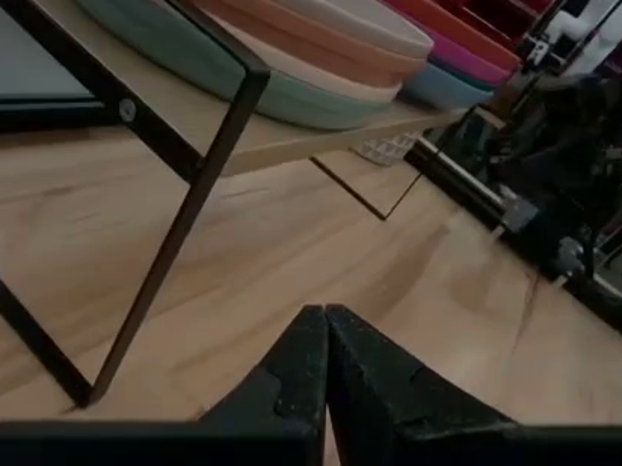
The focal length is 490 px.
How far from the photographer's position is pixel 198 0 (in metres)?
0.164

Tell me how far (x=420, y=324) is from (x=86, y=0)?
1.174 feet

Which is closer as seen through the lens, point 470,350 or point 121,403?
point 121,403

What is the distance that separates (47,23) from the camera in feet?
0.559

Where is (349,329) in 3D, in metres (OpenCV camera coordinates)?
(0.007, 0.018, 0.091)

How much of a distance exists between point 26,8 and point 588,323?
2.354ft

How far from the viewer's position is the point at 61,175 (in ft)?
1.105

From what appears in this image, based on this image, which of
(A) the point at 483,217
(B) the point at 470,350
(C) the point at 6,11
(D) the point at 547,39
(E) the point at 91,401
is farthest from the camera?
(D) the point at 547,39

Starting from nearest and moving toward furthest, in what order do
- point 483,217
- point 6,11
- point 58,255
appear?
point 6,11 → point 58,255 → point 483,217

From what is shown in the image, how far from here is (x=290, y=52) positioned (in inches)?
7.07

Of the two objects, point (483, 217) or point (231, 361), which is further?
point (483, 217)

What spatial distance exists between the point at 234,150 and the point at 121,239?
0.188 m

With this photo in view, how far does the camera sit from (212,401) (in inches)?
10.38

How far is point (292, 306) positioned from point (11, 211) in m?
0.197

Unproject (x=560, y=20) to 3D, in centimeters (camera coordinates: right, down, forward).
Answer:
(117.4, -100.1, 237.3)

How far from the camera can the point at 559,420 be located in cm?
44.2

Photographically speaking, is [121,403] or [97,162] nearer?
[121,403]

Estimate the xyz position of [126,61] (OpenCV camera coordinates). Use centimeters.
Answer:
(-6.7, -6.2, 17.4)

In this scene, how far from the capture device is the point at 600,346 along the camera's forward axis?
63.0 cm

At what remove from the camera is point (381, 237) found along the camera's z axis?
20.97 inches

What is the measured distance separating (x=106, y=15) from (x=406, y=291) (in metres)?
0.363

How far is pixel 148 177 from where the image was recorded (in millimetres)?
391
